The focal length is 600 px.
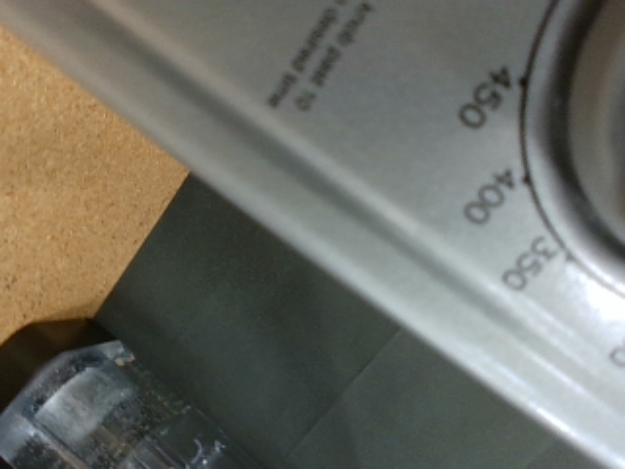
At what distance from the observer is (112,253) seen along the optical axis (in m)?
0.433

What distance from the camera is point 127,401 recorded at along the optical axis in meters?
0.425

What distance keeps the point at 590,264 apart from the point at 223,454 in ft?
1.546

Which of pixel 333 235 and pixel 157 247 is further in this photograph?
pixel 157 247

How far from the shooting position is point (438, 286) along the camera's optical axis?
0.065 m

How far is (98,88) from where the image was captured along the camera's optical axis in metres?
0.066

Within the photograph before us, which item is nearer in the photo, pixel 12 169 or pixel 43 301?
pixel 12 169

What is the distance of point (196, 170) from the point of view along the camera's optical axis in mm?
67

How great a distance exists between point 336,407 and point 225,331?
0.105 metres

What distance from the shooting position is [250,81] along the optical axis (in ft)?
0.204

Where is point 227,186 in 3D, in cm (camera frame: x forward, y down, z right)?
(6.6, -0.5, -1.0)

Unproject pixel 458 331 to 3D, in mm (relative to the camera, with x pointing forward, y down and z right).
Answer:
(66, 11, 15)

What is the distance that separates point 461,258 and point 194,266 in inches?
16.67

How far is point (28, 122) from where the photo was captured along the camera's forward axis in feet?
0.852

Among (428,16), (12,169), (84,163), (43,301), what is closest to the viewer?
(428,16)

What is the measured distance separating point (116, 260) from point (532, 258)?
0.425m

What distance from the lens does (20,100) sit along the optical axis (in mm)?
247

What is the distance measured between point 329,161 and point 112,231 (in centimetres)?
37.3

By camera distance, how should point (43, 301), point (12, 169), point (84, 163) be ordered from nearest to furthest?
point (12, 169)
point (84, 163)
point (43, 301)

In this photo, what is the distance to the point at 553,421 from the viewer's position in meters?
0.068

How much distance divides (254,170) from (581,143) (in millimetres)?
33

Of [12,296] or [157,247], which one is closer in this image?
[12,296]

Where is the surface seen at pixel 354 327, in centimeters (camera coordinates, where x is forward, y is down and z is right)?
(43.6, 7.0, 2.4)
